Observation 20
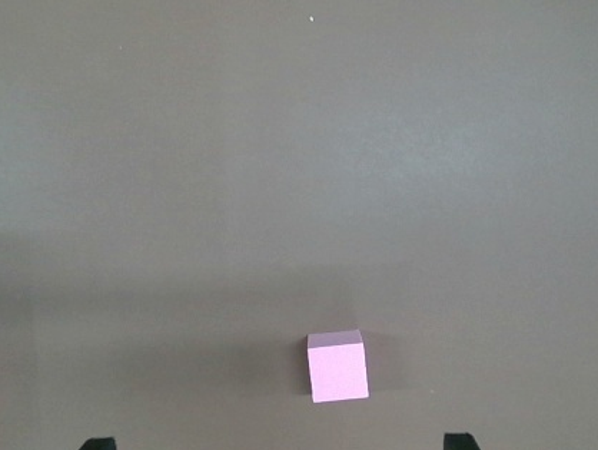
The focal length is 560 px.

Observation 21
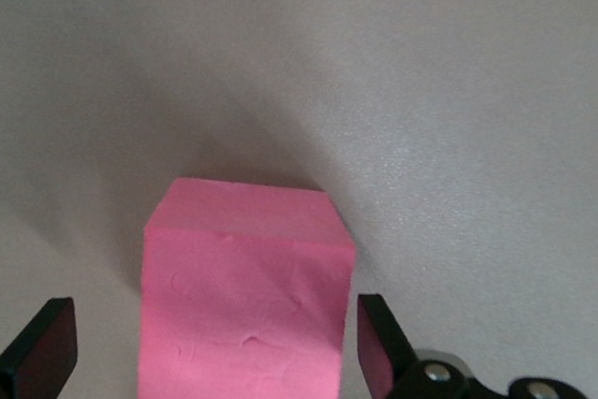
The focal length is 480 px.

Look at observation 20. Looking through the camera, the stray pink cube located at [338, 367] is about 59.3 cm away.
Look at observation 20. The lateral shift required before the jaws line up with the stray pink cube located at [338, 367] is 3.6 cm right.
